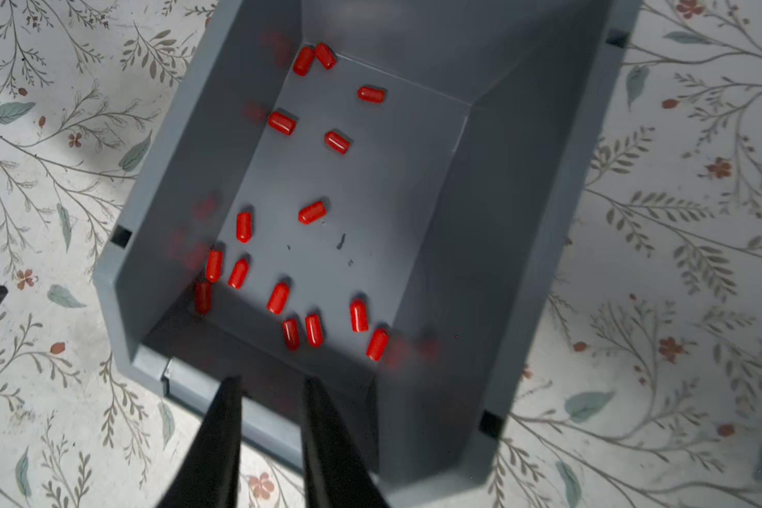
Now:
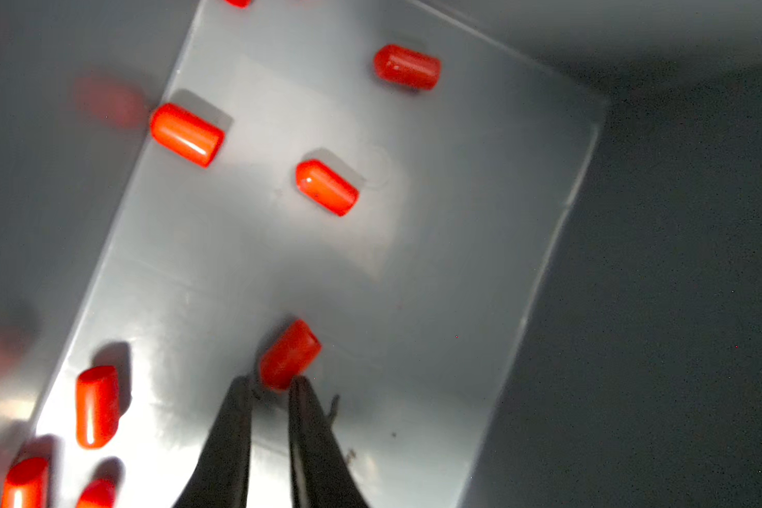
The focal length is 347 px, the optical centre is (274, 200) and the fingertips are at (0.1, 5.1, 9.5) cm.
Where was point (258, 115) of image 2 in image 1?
[309, 115]
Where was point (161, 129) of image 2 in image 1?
[272, 120]
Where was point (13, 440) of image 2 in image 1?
[209, 242]
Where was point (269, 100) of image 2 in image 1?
[313, 109]
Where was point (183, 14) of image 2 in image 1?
[280, 80]
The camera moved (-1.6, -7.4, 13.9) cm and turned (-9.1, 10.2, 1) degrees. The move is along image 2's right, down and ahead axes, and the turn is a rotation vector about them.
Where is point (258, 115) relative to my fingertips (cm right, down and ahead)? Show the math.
Same point in image 1: (309, 115)
Lens distortion: small, but non-square pixels can throw off triangulation
Estimated depth ~ 10.2 cm
Right of the camera ~ -0.5 cm
Down from the camera ~ -2.3 cm
Offset = (right, down, depth) - fingertips = (-0.5, -2.3, 10.2) - (0.1, 5.1, 9.5) = (-0.6, -7.4, 0.7) cm
Would the fingertips close on that exact spot? no
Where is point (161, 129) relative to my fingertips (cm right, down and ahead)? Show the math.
Same point in image 1: (272, 120)
Lens distortion: small, but non-square pixels can throw off triangulation
Estimated depth ~ 9.2 cm
Right of the camera ~ -3.0 cm
Down from the camera ~ -1.7 cm
Offset = (right, down, depth) - fingertips = (-3.0, -1.7, 9.2) - (0.1, 5.1, 9.5) = (-3.1, -6.8, -0.3) cm
Would the fingertips close on that exact spot? no
